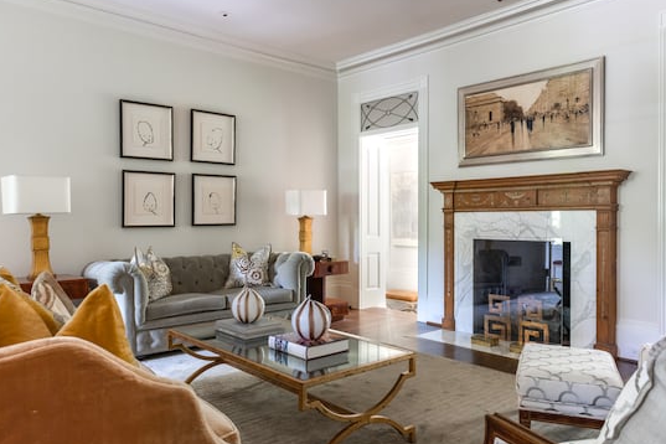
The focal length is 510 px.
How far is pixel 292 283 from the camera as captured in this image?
4.76m

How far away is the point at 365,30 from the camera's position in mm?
5173

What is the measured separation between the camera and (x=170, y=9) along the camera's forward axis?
15.6ft

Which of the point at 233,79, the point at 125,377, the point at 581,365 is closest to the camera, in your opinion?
the point at 125,377

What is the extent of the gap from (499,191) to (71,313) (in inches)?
141

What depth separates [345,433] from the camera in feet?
7.46

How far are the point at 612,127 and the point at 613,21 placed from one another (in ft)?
2.75

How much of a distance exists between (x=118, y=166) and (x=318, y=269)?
7.20 ft

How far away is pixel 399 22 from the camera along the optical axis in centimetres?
498

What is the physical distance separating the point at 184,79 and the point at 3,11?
1531 millimetres

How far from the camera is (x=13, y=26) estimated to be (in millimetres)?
4197

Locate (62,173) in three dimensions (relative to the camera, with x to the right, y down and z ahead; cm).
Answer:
(-231, -42, 443)

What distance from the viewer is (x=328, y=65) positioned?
625 centimetres

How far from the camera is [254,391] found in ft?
10.5

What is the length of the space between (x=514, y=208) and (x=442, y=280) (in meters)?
1.15

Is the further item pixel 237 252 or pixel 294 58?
pixel 294 58

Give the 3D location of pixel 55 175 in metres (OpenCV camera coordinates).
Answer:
(-2.35, -0.39, 4.40)

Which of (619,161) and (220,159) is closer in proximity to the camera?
(619,161)

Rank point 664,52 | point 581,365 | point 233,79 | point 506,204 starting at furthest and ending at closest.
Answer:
point 233,79 → point 506,204 → point 664,52 → point 581,365

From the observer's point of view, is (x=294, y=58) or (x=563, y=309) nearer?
(x=563, y=309)

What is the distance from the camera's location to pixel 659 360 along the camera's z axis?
3.14 ft

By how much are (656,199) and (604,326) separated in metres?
1.06

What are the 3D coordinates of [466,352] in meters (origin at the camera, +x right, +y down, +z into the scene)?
(1.11, 1.09, 4.19)
